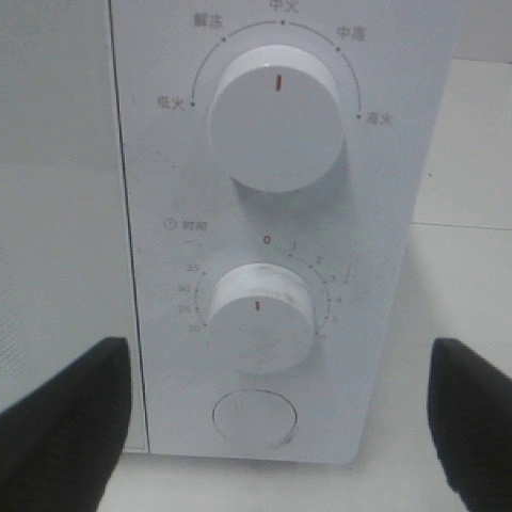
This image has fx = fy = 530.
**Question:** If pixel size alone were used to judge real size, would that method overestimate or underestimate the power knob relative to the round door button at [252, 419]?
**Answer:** overestimate

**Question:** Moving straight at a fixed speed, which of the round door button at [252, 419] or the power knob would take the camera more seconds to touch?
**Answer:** the round door button

